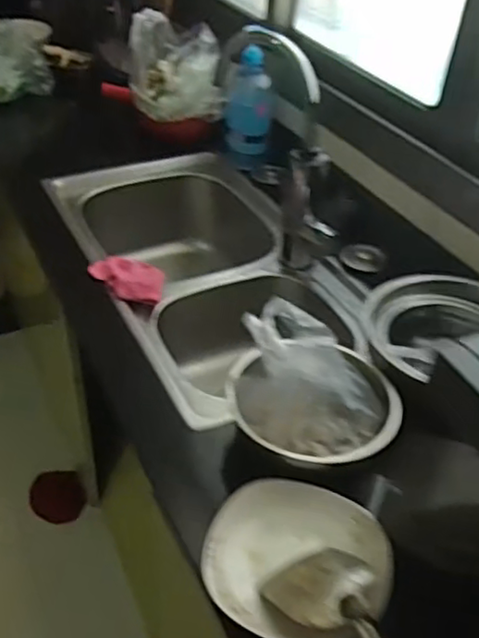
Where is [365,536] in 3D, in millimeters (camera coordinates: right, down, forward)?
(139, 241, 702)

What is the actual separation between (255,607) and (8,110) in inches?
54.46

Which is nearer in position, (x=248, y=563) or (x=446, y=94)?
(x=248, y=563)

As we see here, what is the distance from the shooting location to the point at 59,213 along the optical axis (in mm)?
1251

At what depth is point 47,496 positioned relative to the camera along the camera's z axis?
66.39 inches

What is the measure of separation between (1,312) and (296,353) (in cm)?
161.4

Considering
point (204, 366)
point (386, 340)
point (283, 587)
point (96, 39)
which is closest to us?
point (283, 587)

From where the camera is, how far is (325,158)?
1053mm

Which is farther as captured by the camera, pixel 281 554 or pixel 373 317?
pixel 373 317

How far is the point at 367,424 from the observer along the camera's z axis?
0.77 m

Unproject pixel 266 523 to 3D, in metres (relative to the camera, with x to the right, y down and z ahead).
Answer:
(0.030, 0.229, 0.707)

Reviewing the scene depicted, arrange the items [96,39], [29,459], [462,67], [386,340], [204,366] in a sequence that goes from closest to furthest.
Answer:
[386,340] < [462,67] < [204,366] < [96,39] < [29,459]

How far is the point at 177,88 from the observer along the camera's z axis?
4.436ft

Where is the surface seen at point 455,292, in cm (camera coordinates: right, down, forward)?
(30.2, -3.5, 92.0)

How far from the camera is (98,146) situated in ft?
5.58

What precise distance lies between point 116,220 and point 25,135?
0.50 metres

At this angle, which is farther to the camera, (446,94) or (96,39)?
(96,39)

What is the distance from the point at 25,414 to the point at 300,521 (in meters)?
1.76

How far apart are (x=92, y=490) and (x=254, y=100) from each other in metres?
0.95

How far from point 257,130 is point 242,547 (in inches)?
36.85

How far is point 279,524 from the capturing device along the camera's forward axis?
708 mm

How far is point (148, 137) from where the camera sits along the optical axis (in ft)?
5.70

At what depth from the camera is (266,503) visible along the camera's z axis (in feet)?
2.36
